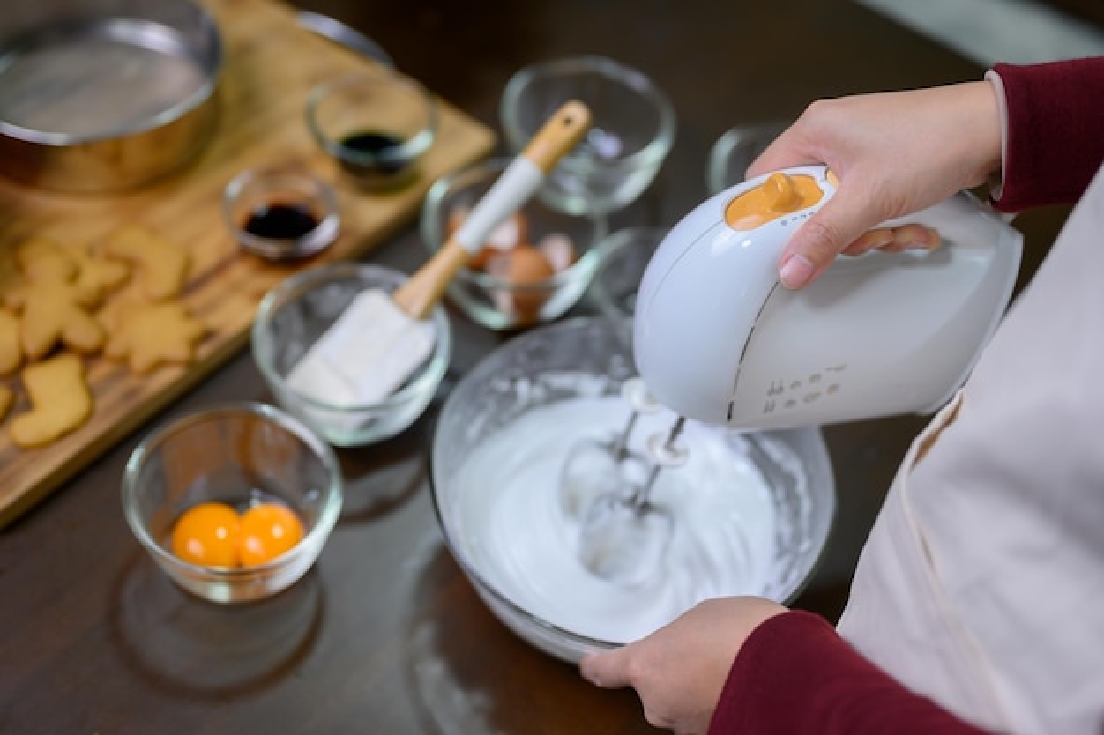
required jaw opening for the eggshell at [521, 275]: 4.0 centimeters
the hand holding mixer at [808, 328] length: 18.0 centimeters
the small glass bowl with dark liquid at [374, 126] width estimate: 8.4 centimeters
